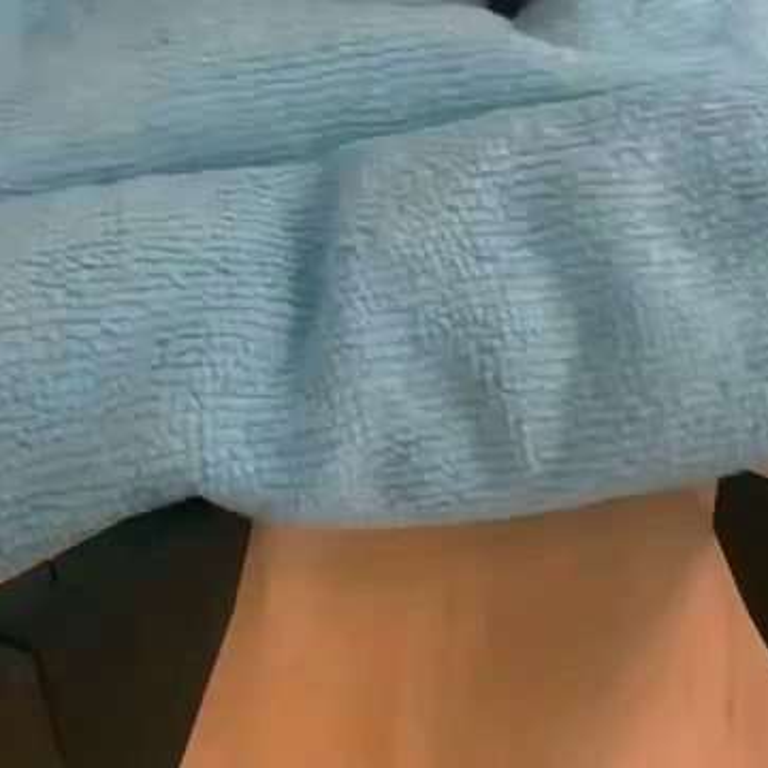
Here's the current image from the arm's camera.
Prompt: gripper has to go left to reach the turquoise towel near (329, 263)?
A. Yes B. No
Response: A

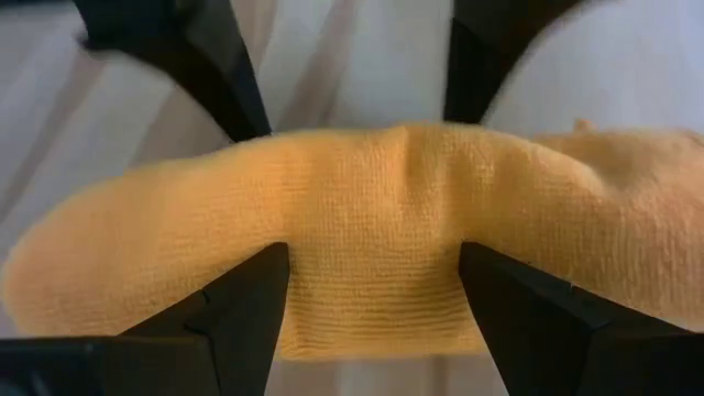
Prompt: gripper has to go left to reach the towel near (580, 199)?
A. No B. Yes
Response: A

